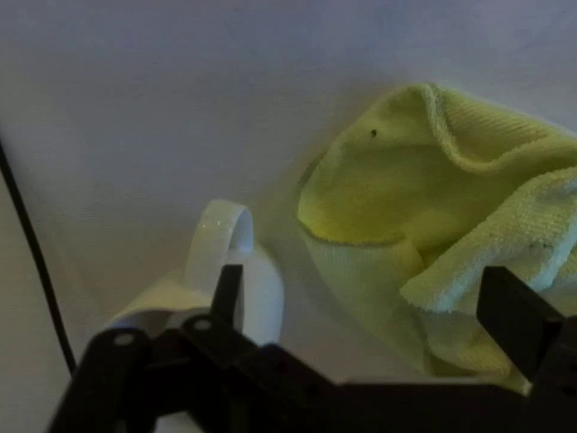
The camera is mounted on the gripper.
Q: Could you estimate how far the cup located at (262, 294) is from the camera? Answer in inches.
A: Looks like 9.2 inches.
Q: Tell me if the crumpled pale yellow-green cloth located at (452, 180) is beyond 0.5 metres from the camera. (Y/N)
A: N.
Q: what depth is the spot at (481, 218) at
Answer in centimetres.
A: Close to 23.8 centimetres.
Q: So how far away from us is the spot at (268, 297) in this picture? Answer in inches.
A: Around 9.5 inches.
